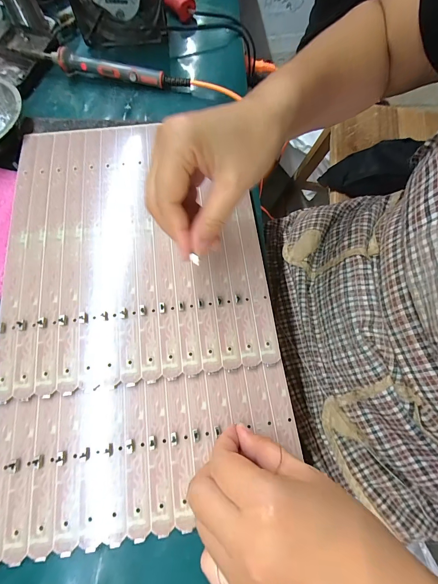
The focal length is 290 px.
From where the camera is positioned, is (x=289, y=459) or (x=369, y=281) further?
(x=369, y=281)

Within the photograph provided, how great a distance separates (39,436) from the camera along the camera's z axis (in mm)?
235

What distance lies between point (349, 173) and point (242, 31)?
0.308m

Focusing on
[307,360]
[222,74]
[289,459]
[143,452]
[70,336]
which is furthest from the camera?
[222,74]

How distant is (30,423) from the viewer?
0.238m

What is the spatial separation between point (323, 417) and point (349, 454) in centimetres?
4.5

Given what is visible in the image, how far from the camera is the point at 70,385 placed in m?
0.245

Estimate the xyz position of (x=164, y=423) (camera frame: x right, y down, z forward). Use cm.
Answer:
(-4.4, 10.7, 24.0)

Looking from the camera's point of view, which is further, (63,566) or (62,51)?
(62,51)

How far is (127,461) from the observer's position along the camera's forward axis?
0.755 ft

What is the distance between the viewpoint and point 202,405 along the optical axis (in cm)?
24.6

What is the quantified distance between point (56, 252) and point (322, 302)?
289 mm

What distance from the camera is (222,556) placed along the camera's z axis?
6.58 inches

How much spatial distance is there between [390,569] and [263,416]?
112mm

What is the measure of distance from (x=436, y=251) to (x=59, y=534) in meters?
0.338

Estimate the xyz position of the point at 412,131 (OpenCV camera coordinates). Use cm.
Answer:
(44.2, -36.6, 65.0)

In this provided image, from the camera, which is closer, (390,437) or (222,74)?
(390,437)

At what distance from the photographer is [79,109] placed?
38.0cm

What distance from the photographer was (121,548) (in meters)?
0.213

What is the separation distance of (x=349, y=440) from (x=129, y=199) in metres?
0.362

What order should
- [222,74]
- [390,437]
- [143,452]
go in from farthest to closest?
[222,74], [390,437], [143,452]

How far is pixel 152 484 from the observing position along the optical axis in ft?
0.742

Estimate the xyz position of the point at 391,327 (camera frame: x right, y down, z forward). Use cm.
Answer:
(16.5, 3.3, 27.6)
